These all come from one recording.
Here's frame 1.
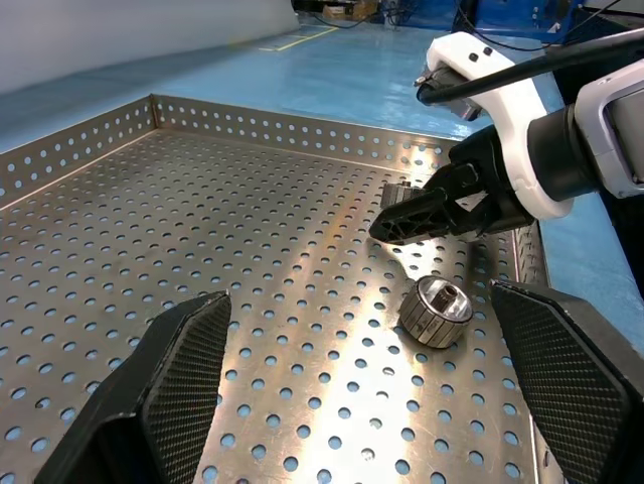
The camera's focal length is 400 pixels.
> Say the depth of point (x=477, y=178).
About 22.6 cm
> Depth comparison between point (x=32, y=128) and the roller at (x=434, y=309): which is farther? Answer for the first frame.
Point (x=32, y=128)
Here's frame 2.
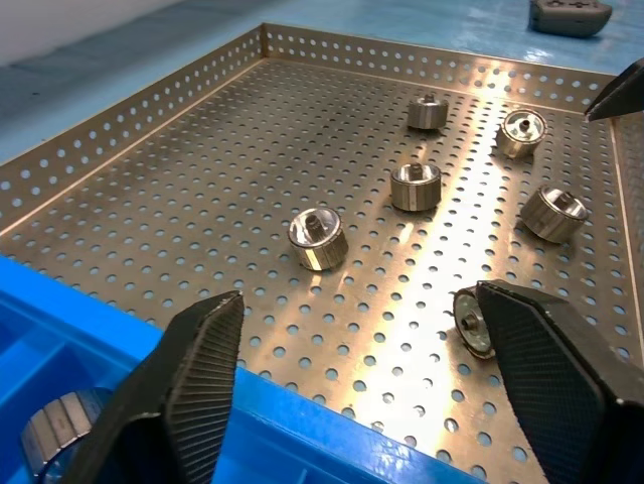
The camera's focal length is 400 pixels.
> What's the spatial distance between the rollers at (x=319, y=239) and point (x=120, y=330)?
About 12.3 cm
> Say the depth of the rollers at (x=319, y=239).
About 24.2 cm
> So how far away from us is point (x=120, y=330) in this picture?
About 15.3 cm
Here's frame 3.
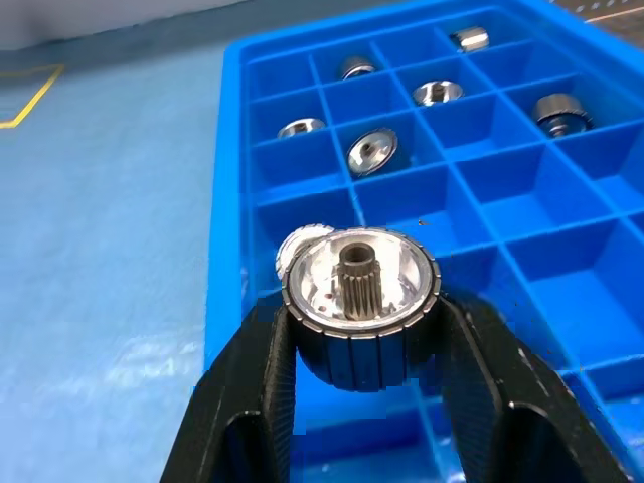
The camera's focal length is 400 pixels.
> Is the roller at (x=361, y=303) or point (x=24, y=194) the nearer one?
The roller at (x=361, y=303)
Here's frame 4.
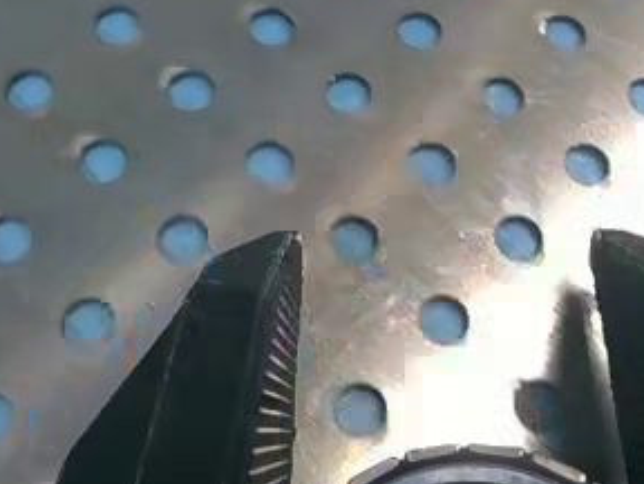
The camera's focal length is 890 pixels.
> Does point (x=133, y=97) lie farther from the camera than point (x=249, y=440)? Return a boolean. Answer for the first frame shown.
True
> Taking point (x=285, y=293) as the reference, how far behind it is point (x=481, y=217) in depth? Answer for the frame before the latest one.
About 7.9 cm
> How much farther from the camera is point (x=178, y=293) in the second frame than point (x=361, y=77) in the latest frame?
11.6 cm
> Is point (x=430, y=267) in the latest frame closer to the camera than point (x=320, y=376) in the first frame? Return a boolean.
True
